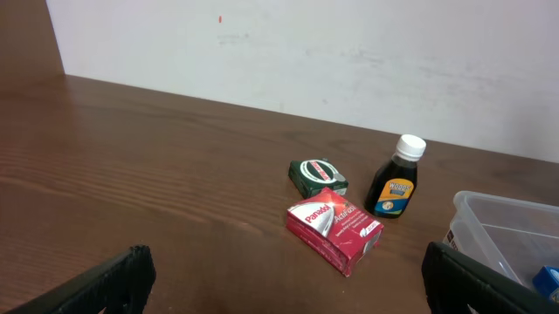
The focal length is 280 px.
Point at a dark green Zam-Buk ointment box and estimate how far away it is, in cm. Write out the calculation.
Location: (315, 175)
Opposite edges: (292, 180), (343, 177)
Size in pixels = sqrt((343 - 292)^2 + (180 - 177)^2) = 51 px
Physical size ≈ 7.2 cm
Depth = focal length * physical size / size in pixels = 280 * 7.2 / 51 = 39.5 cm
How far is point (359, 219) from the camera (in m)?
0.31
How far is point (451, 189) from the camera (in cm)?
45.6
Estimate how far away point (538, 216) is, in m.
0.27
